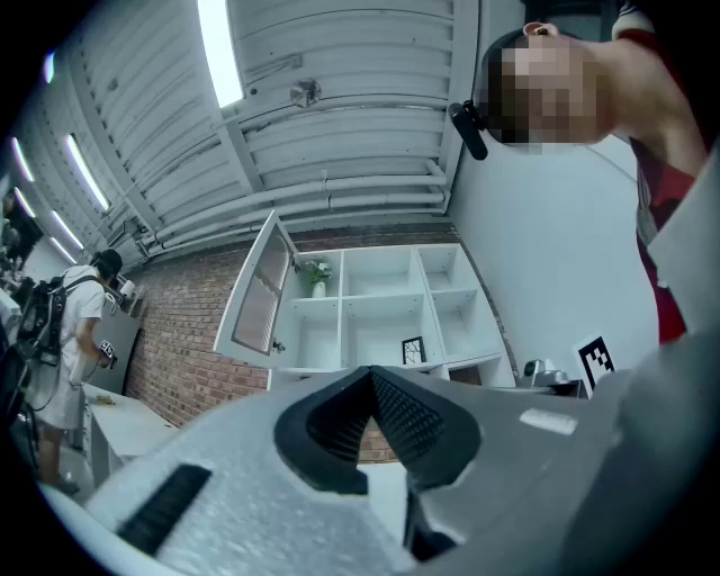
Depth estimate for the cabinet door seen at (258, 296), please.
~583 mm
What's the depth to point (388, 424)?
~84 mm
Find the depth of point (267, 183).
~1465 mm
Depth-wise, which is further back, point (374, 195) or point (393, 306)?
Point (374, 195)
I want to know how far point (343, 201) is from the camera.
~1309 mm
